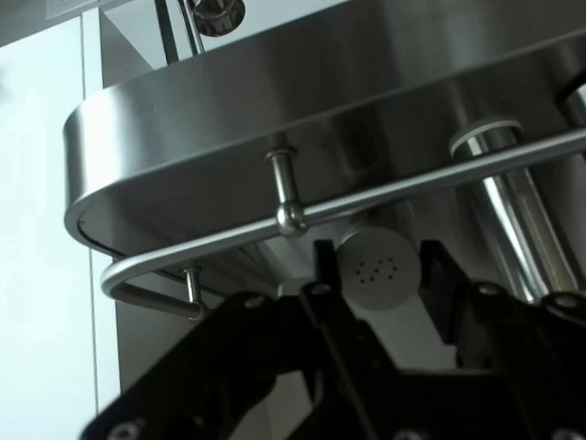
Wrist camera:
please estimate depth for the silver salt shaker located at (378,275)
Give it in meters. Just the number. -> 0.169
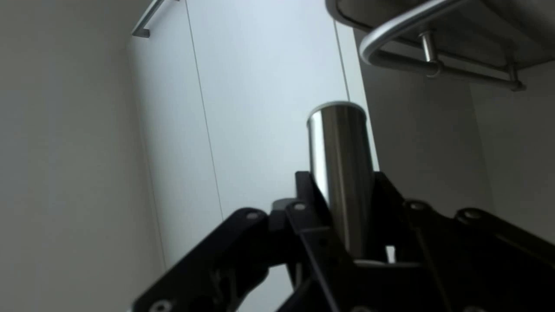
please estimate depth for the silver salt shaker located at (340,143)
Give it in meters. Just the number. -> 0.150
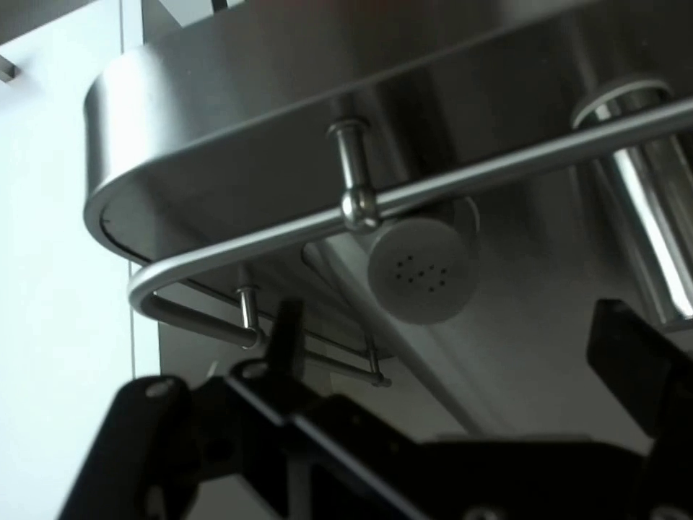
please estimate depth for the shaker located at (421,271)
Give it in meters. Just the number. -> 0.170
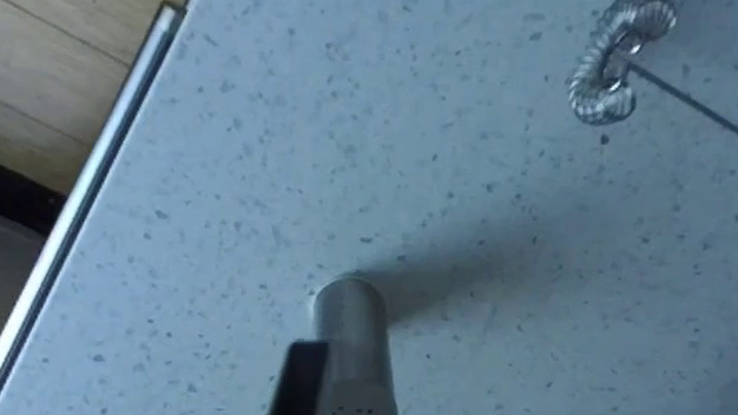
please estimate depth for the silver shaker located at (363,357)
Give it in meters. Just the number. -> 0.318
